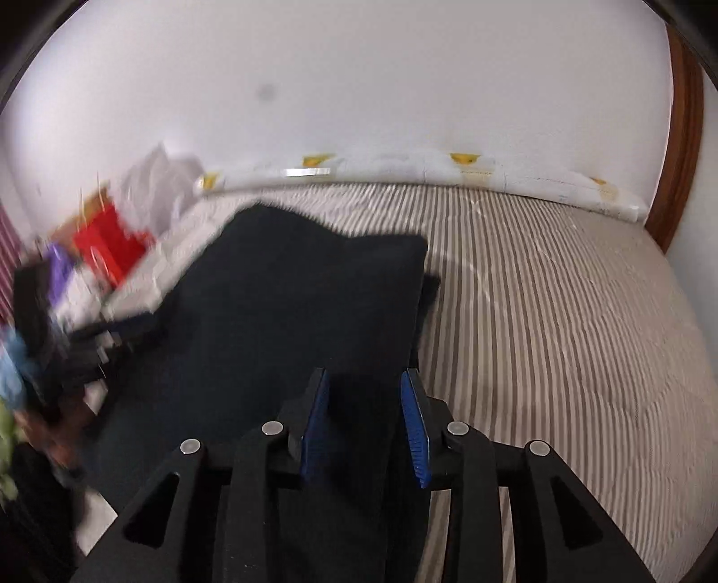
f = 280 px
<question>Camera-to-point (318, 89) range? Use mm. Use a full sentence.</question>
<answer>The range from the camera to point (318, 89) is 345 mm.</answer>
<question>Is it the case that point (224, 210) is closer to the camera than point (130, 319)? Write 1 for yes and 0 for no.</question>
<answer>0</answer>
<question>I want to know how far point (463, 151) is from the camera. Use mm. Use a full sentence.</question>
<answer>From the viewpoint of this photo, point (463, 151) is 371 mm away.</answer>
<question>What distance is point (530, 421) from the camera at? Use mm. Use a full sentence.</question>
<answer>Point (530, 421) lies at roughly 153 mm from the camera.</answer>
